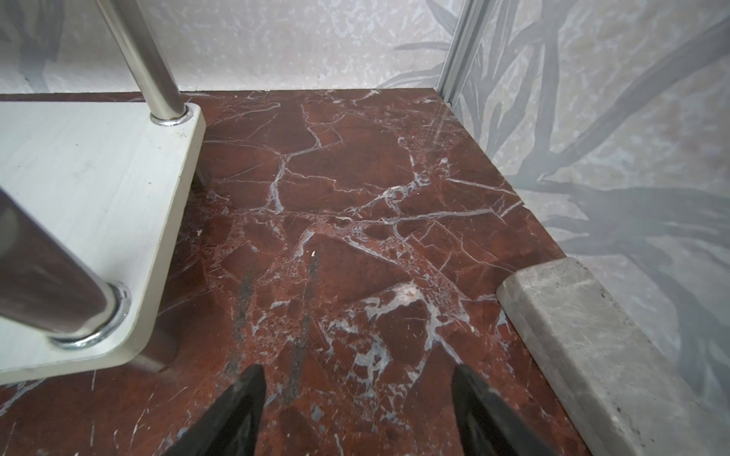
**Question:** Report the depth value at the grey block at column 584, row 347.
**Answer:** The depth is 0.167 metres.

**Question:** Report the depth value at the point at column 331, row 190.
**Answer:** The depth is 0.275 metres.

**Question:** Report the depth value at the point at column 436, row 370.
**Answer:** The depth is 0.182 metres.

